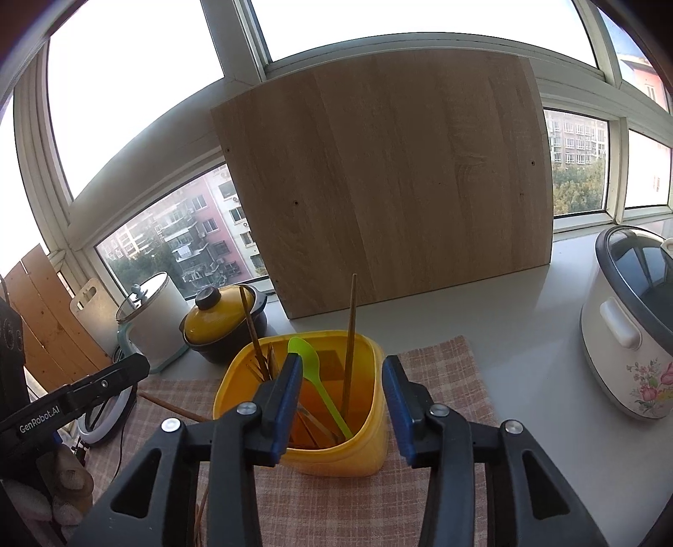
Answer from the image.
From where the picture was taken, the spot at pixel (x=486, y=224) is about 0.380 m away.
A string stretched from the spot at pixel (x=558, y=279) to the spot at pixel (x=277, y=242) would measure 0.533 m.
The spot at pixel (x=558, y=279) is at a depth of 0.366 m.
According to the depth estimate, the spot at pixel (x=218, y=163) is 0.415 m from the camera.
